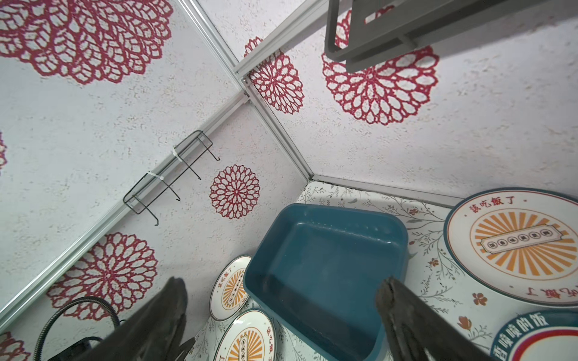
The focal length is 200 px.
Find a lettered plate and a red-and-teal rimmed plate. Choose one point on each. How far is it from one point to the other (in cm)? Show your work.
Lettered plate: at (229, 296), depth: about 59.3 cm
Red-and-teal rimmed plate: at (510, 236), depth: about 31.6 cm
Offset across the image: about 57.3 cm
Depth offset = 59.3 - 31.6 = 27.7 cm
Distance = sqrt(offset across the image^2 + depth offset^2) = sqrt(57.3^2 + 27.7^2) = 63.6 cm
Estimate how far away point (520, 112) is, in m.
0.274
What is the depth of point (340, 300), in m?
0.401
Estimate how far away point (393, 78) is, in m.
0.349
